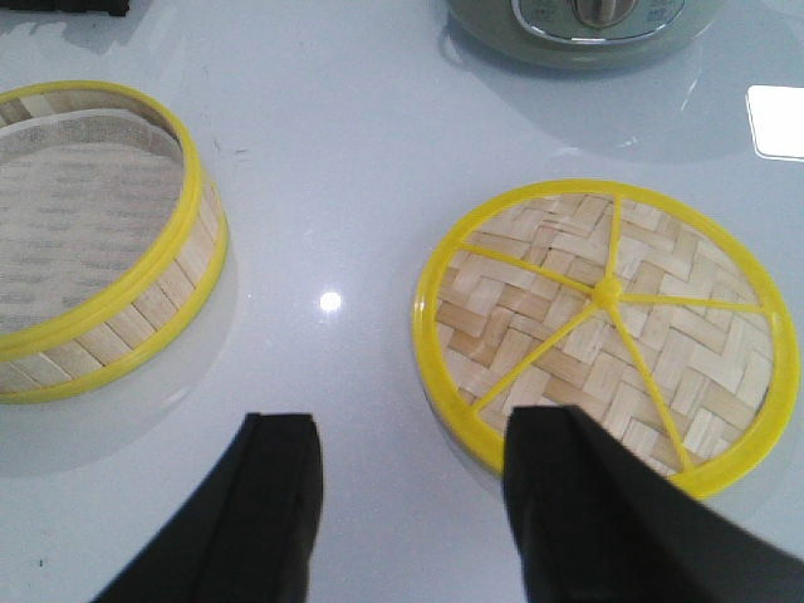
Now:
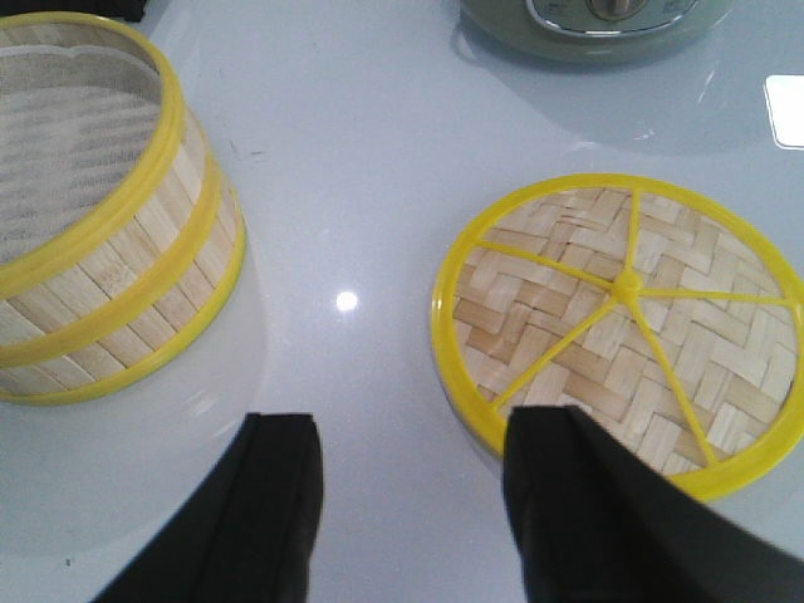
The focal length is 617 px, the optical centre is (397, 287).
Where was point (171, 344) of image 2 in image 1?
[150, 343]
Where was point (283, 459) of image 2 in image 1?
on the gripper
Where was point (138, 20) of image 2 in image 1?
[123, 15]
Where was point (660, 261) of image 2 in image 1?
[640, 268]
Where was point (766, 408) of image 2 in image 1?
[742, 414]
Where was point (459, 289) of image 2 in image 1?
[441, 292]
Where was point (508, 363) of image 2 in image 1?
[488, 366]
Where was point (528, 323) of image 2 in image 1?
[509, 327]
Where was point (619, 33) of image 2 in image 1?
[604, 40]
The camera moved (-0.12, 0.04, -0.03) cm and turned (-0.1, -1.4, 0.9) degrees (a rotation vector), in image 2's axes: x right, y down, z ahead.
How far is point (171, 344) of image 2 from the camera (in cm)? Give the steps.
Same point in image 1: (150, 343)
Lens distortion: small
Corrected for the turn = (150, 343) rotated by (0.1, 1.4, -0.9) degrees = (168, 345)
Shift in x = 168 − 171 = -3 px, too small to triangulate
Depth by eye ≈ 38.9 cm
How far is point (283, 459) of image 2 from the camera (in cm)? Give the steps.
Same point in image 1: it moves with the camera, so can't triangulate
Depth by eye ≈ 9.6 cm
